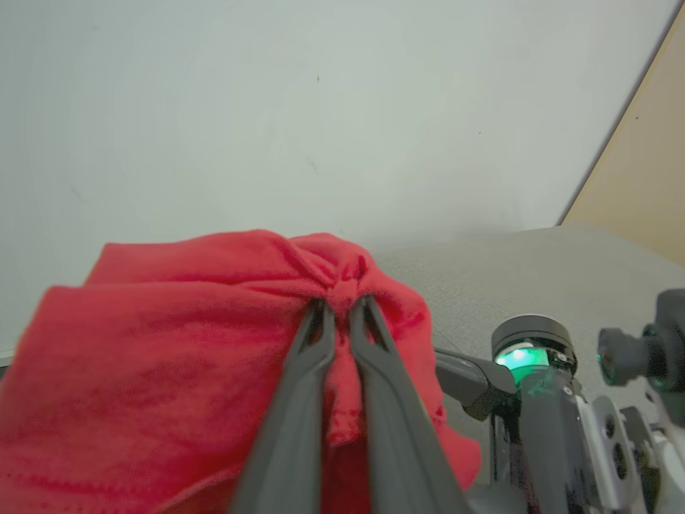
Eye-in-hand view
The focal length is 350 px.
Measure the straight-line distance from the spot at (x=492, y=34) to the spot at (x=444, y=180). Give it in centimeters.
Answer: approx. 37.1 centimeters
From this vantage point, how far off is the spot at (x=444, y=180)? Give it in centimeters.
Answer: approx. 104.0 centimeters
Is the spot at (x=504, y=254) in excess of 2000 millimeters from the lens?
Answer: no
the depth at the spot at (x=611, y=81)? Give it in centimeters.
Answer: approx. 123.7 centimeters
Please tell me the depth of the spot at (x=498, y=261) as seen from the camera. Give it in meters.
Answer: approx. 0.743 meters
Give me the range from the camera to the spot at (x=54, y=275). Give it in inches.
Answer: approx. 22.5 inches
